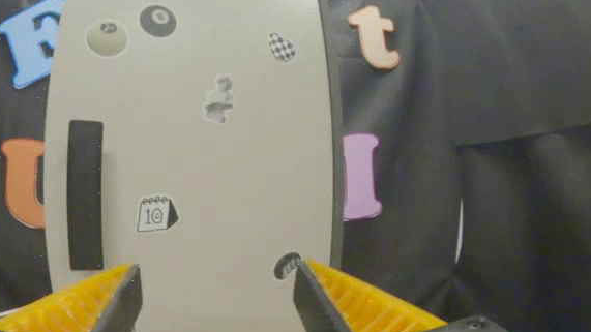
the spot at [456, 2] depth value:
1105 mm
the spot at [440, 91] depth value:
1242 mm
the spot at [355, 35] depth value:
1173 mm
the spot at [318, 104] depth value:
464 mm
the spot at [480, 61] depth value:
1054 mm
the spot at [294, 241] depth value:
426 mm
